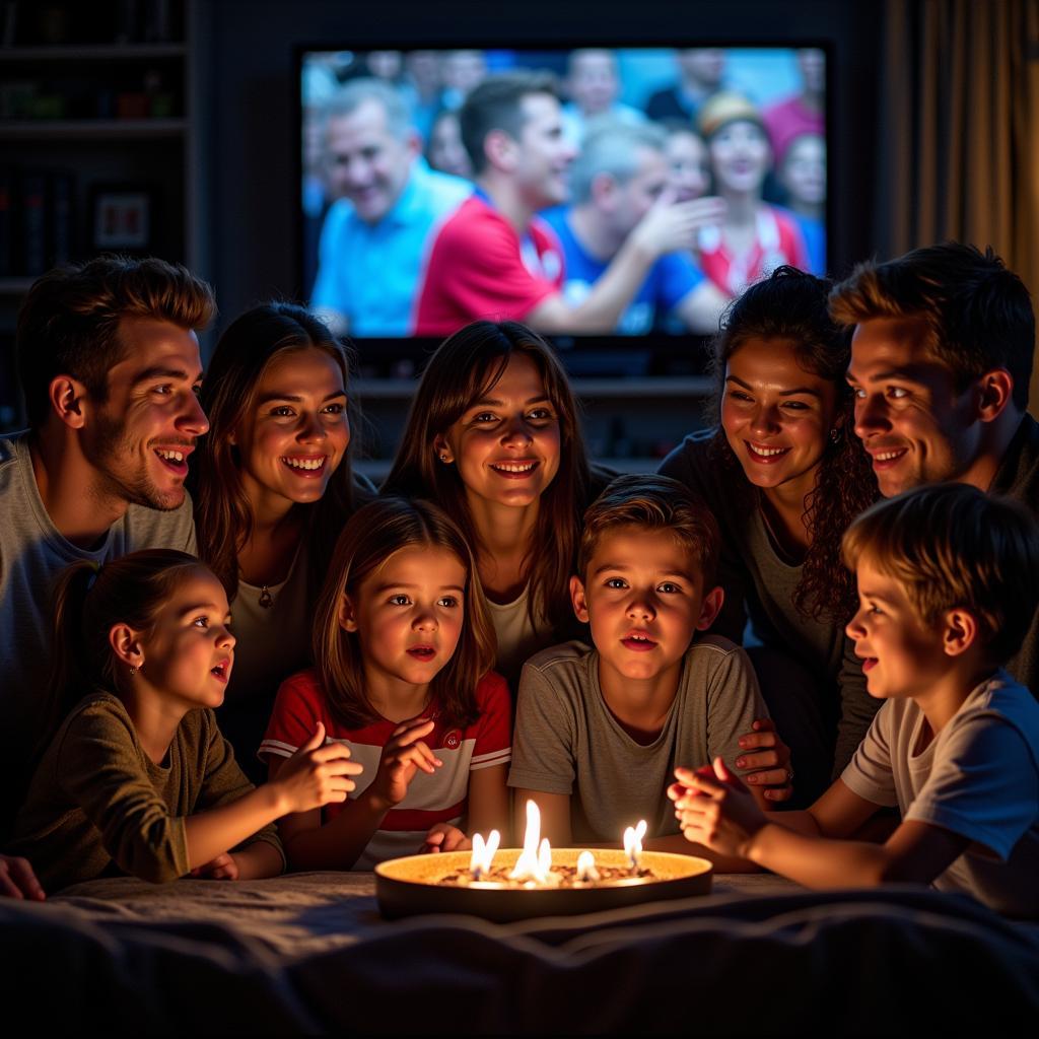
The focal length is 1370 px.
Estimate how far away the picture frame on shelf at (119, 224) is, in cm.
525.0
